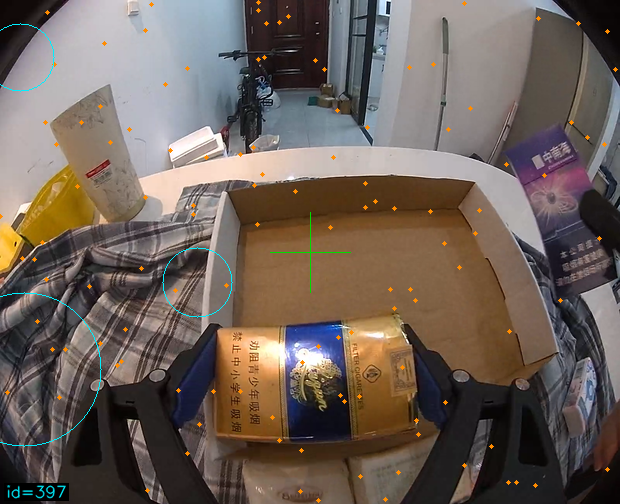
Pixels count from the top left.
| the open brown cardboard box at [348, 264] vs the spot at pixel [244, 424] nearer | the spot at pixel [244, 424] |
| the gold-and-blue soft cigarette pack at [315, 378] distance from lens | 3.4 inches |
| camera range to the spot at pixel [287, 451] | 4.2 inches |
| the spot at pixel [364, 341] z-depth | 3.6 inches |
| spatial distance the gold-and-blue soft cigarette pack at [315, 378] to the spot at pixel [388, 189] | 6.6 inches |
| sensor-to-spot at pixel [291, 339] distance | 3.8 inches |
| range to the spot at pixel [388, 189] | 7.7 inches |
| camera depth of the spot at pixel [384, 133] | 51.8 inches |
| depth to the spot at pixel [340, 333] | 3.7 inches |
